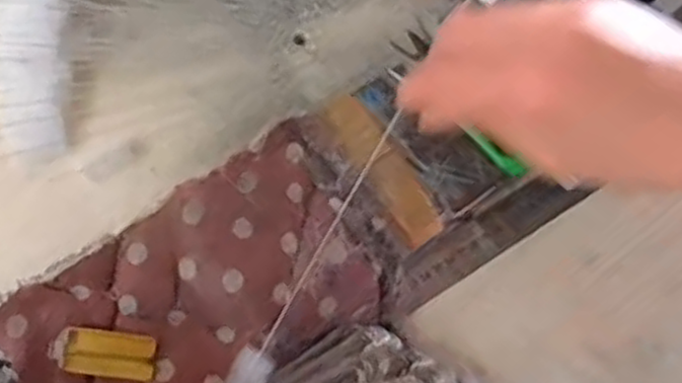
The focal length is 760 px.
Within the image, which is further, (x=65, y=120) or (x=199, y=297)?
(x=65, y=120)

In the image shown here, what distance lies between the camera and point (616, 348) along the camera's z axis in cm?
52.8

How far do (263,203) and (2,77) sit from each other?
0.202 metres

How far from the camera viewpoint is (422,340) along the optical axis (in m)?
0.504

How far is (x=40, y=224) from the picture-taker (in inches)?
19.19

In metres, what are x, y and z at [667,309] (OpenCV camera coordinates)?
(0.202, 0.073, 0.546)

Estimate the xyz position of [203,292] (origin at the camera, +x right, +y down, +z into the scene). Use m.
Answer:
(-0.078, 0.056, 0.422)

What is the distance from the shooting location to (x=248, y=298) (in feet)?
1.394

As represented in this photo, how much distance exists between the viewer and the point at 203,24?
0.535 meters

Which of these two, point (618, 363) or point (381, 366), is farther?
point (618, 363)

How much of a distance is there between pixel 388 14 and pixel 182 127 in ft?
0.579

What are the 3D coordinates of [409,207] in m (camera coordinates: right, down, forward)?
(0.039, 0.009, 0.480)

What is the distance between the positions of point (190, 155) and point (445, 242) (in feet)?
0.591

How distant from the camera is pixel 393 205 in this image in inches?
18.84

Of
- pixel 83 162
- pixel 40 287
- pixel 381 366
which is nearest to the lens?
pixel 40 287

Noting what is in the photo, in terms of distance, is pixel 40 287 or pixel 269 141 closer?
pixel 40 287

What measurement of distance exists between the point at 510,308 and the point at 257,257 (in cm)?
18.2

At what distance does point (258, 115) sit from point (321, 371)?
19.1 cm

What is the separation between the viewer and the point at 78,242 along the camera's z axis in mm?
492

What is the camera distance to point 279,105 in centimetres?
55.3

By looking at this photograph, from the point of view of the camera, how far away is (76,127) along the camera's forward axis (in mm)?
498

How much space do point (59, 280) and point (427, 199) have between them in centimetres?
22.5

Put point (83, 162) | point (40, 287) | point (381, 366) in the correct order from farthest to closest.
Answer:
1. point (83, 162)
2. point (381, 366)
3. point (40, 287)
